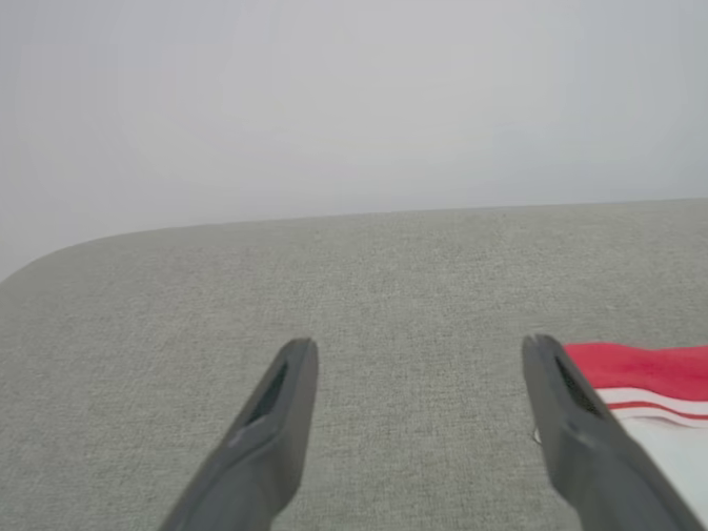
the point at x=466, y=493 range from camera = 20.8 centimetres.
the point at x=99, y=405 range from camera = 29.4 centimetres.
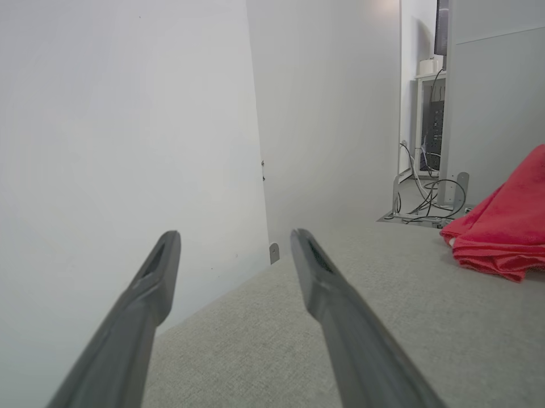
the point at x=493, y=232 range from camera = 36.7 centimetres.
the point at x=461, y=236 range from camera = 39.9 centimetres.
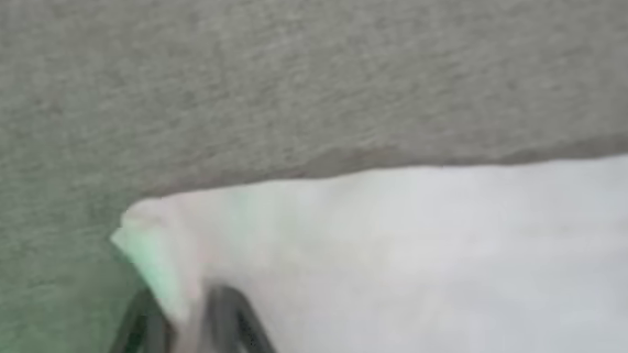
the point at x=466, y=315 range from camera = 11.9 centimetres.
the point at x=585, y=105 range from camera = 16.3 centimetres.
